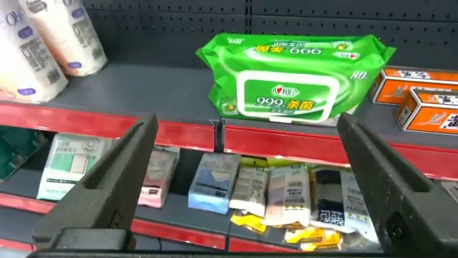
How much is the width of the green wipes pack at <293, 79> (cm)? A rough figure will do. 10
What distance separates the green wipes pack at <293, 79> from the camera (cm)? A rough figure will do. 24
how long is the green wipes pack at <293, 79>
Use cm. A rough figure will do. 17
